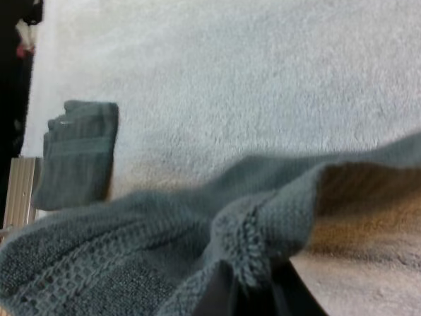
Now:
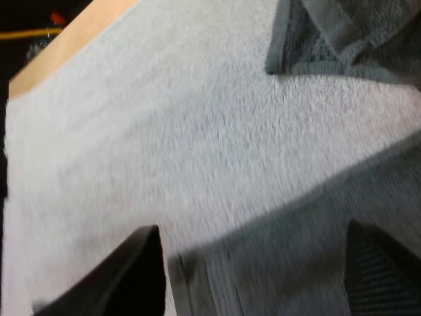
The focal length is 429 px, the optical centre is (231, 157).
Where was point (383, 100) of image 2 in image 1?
out of view
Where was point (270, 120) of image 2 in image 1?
out of view
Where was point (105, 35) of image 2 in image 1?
out of view
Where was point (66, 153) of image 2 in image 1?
out of view
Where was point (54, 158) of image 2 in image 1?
out of view
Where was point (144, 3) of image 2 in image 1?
out of view
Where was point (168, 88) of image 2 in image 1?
out of view
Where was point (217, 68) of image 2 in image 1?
out of view
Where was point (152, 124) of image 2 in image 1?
out of view
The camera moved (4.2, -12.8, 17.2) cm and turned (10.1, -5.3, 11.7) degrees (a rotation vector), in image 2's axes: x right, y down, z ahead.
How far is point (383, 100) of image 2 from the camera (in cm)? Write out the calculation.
Match in image 1: out of view, so can't triangulate
Estimated depth ~ 25.2 cm
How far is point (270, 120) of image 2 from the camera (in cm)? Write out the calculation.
Match in image 1: out of view, so can't triangulate
Estimated depth ~ 30.9 cm
